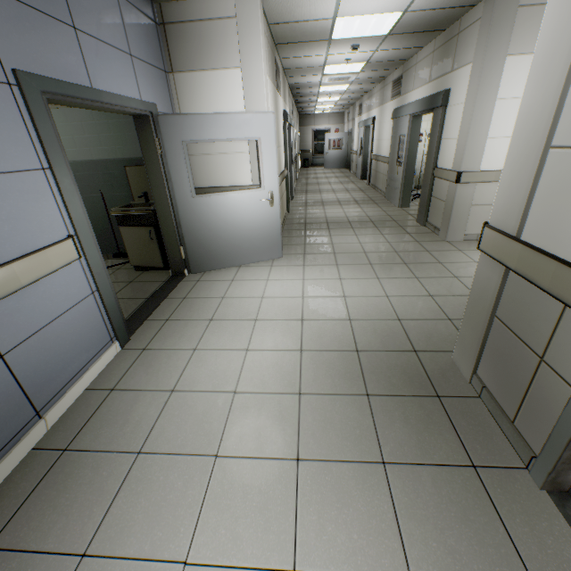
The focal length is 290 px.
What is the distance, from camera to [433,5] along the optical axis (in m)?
3.96

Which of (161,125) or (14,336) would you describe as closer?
(14,336)

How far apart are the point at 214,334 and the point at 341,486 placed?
1.79 m

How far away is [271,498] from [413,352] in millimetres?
1633

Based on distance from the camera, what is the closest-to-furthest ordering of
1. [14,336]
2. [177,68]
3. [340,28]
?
[14,336], [177,68], [340,28]

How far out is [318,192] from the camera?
10500mm

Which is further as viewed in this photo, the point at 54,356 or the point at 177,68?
the point at 177,68

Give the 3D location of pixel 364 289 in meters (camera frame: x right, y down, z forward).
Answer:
(0.99, 0.05, 3.59)

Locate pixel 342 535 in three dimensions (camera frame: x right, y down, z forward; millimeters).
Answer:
(272, 1202, 1371)

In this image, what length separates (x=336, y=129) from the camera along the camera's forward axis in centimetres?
1964

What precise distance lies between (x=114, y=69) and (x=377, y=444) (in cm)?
390

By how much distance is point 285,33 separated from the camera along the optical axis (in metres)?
4.67

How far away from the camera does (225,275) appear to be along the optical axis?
13.8ft

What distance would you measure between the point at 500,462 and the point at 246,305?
2549mm

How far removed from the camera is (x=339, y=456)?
1.71 m

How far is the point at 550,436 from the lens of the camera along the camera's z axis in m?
1.43

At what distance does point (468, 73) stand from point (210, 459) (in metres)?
5.89

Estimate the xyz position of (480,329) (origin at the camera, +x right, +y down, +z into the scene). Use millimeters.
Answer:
(1367, 310, 2002)

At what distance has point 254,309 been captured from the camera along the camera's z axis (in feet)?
10.8

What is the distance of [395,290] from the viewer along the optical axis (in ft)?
11.6

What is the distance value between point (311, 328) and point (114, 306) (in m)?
1.89

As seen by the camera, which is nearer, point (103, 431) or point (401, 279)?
point (103, 431)

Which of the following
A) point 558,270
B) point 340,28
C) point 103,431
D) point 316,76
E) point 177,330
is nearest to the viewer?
point 558,270
